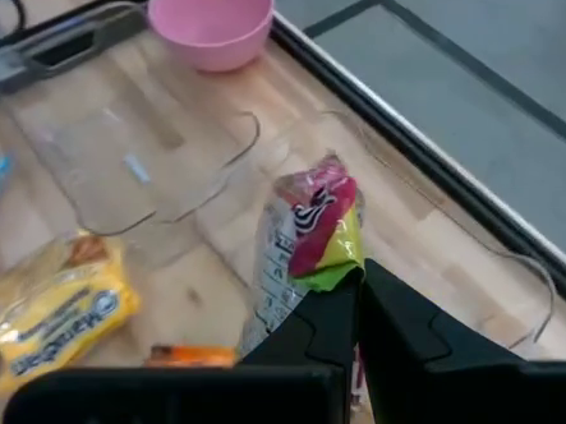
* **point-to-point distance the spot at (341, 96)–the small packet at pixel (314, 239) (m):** 0.45
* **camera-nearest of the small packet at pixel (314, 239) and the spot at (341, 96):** small packet at pixel (314, 239)
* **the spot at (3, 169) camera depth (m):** 0.46
